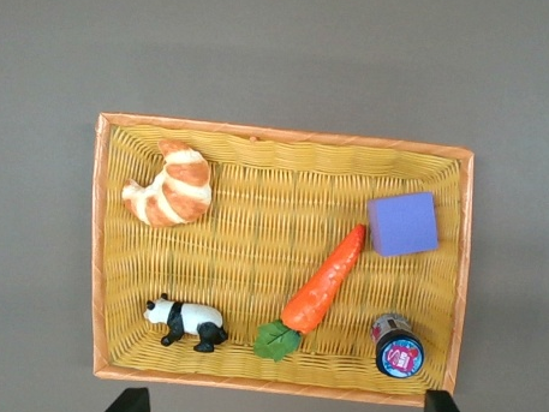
- Which is nearer the left edge of the frame, the carrot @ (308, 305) or the purple block @ (404, 227)?
[a] the carrot
[b] the purple block
- a
- To separate the purple block @ (404, 227) from the croissant by inserting the gripper between them, on which side of the purple block @ (404, 227) does it enter in the image, left or right?
[a] right
[b] left
- b
- Which way would a fan aimed from the croissant at the carrot push the air, left or right as seen by the camera?
[a] right
[b] left
- a
